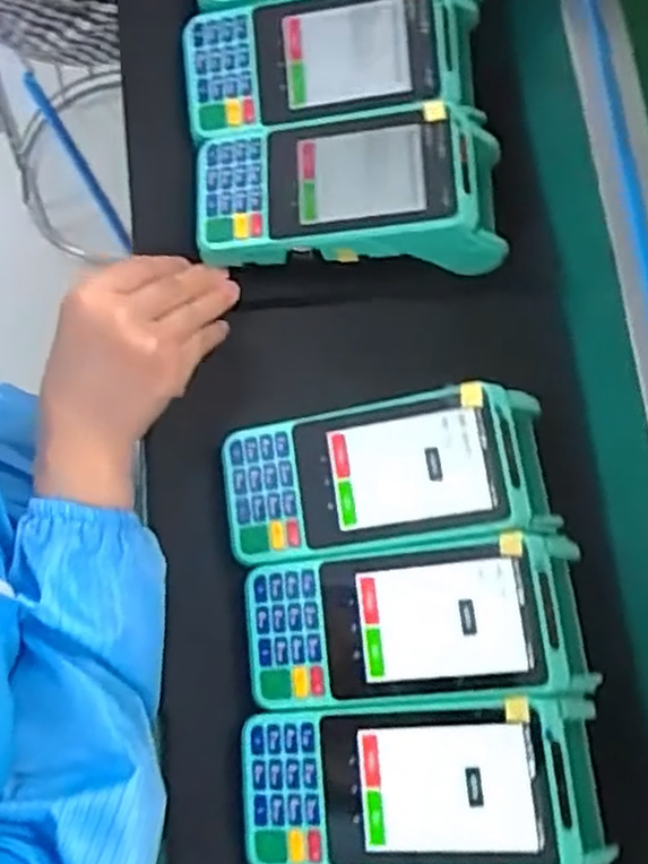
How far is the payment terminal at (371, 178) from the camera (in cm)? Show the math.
Opposite edges: (196, 189), (493, 189)
Actual span ≈ 16.8 cm
Span in pixels = 493 - 196 = 297 px
Focal length ≈ 820 px
Depth = focal length × actual span / span in pixels = 820 × 16.8 / 297 = 46.4 cm
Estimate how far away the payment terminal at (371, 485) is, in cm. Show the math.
Opposite edges: (224, 490), (537, 452)
Actual span ≈ 16.8 cm
Span in pixels = √((537 - 224)² + (490 - 452)²) = 315 px
Depth = focal length × actual span / span in pixels = 820 × 16.8 / 315 = 43.7 cm
